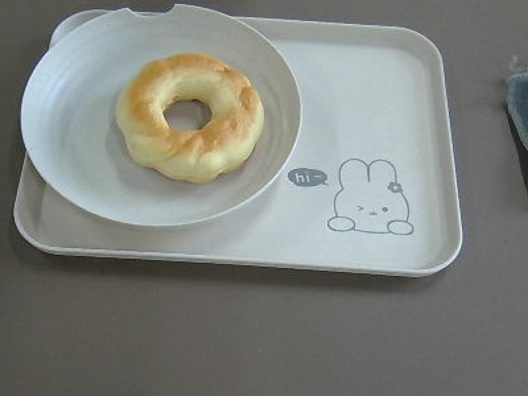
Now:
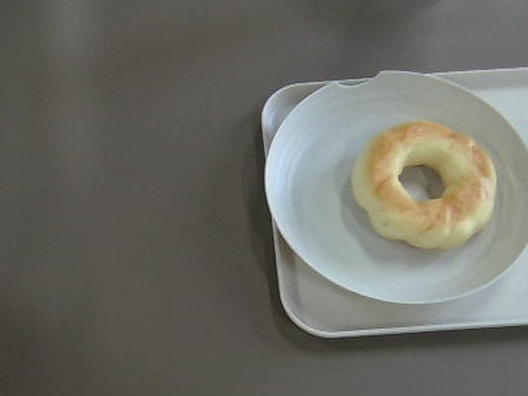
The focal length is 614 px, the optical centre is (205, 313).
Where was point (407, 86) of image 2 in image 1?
[198, 22]
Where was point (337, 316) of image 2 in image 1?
[72, 235]
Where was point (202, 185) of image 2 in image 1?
out of view
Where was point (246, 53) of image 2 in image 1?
out of view
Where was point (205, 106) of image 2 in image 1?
[2, 21]
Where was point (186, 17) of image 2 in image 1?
out of view
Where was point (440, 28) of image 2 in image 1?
out of view
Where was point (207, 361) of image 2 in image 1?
out of view
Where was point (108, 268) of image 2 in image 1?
out of view
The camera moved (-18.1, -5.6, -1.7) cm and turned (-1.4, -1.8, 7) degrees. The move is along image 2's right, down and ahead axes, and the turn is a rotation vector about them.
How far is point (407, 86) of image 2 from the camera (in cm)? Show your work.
In image 1: (198, 22)
Lens distortion: small
Without the rotation = (198, 22) rotated by (1.4, 1.8, -7) degrees = (181, 6)
Shift in x = 181 - 407 = -226 px
Pixels from centre = 181 - 205 = -24 px
Depth = (focal length * move right - pixels from centre * move ahead) / shift = (614 * (-18.1) - (-24) * (-1.7)) / (-226) = (-11113.4 - 40.8) / (-226) = -11154.2 / (-226) = 49.4 cm
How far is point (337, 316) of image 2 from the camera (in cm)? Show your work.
In image 1: (72, 235)
Lens distortion: small
Without the rotation = (72, 235) rotated by (1.4, 1.8, -7) degrees = (82, 236)
Shift in x = 82 - 337 = -255 px
Pixels from centre = 82 - 205 = -123 px
Depth = (focal length * move right - pixels from centre * move ahead) / shift = (614 * (-18.1) - (-123) * (-1.7)) / (-255) = (-11113.4 - 209.1) / (-255) = -11322.5 / (-255) = 44.4 cm
